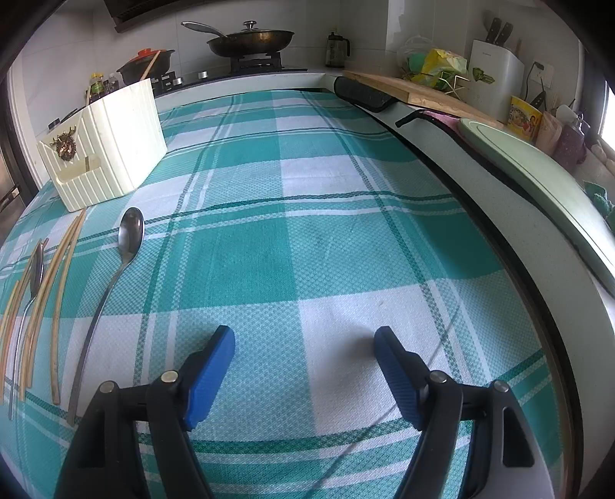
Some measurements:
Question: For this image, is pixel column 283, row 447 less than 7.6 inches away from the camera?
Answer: yes

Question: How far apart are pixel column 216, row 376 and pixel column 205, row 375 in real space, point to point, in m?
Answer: 0.012

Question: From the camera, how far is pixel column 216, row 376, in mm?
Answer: 87

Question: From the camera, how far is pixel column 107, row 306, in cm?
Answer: 12.7

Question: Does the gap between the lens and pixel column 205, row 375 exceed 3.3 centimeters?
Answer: yes

